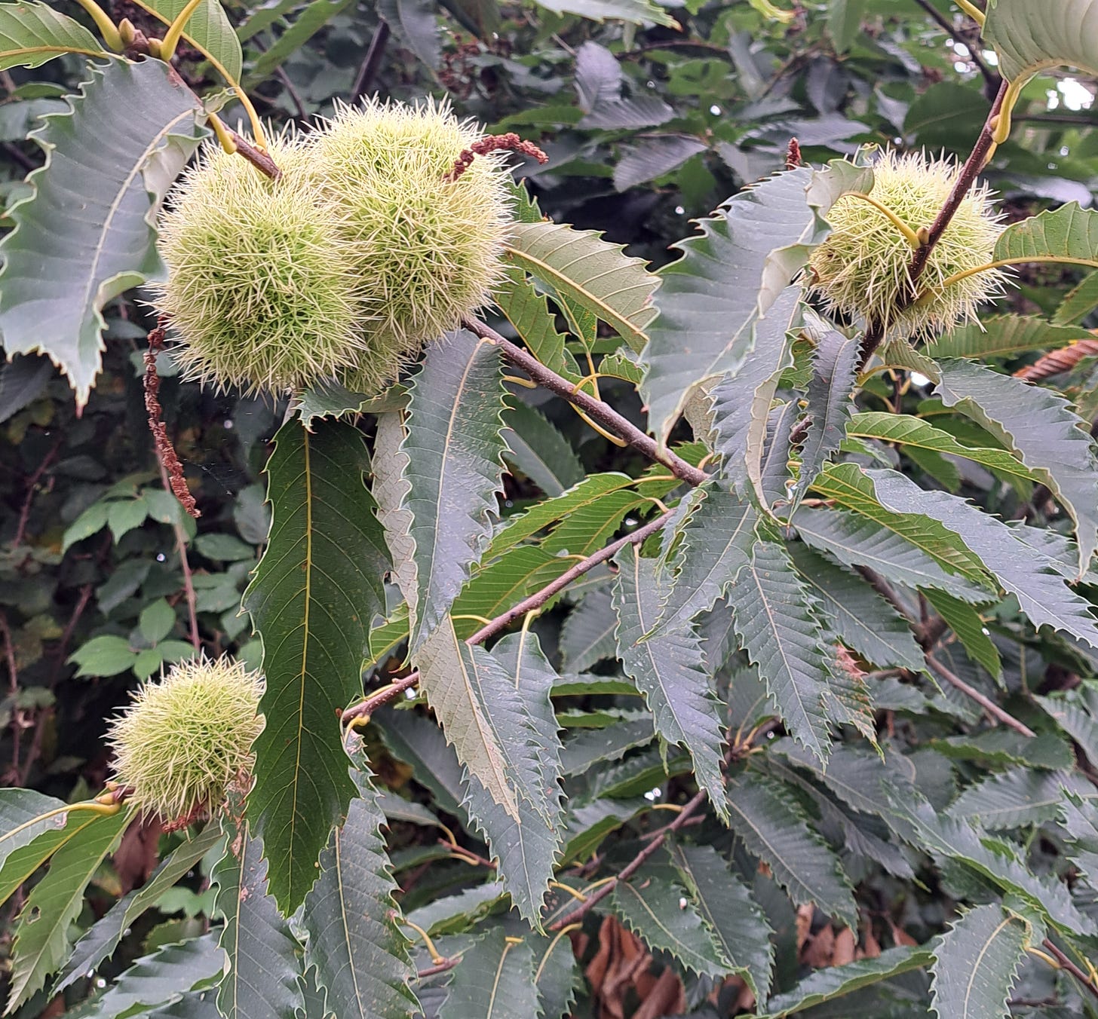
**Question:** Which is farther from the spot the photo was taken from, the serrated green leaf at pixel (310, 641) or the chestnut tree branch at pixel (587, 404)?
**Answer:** The chestnut tree branch is more distant.

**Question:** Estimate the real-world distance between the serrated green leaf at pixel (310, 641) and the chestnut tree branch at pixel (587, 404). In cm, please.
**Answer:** The distance is about 14.5 cm.

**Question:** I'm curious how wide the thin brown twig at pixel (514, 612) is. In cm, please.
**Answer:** Just about 0.5 cm.

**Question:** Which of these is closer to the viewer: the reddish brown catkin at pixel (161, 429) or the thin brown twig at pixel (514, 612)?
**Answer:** The reddish brown catkin, by the look of it.

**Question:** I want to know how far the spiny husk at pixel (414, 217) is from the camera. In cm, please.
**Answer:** Roughly 40.6 cm.

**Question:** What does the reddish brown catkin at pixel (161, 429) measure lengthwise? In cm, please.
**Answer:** Maybe 5.9 cm.

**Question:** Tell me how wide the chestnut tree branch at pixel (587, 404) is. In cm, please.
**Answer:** The chestnut tree branch at pixel (587, 404): about 0.6 cm.

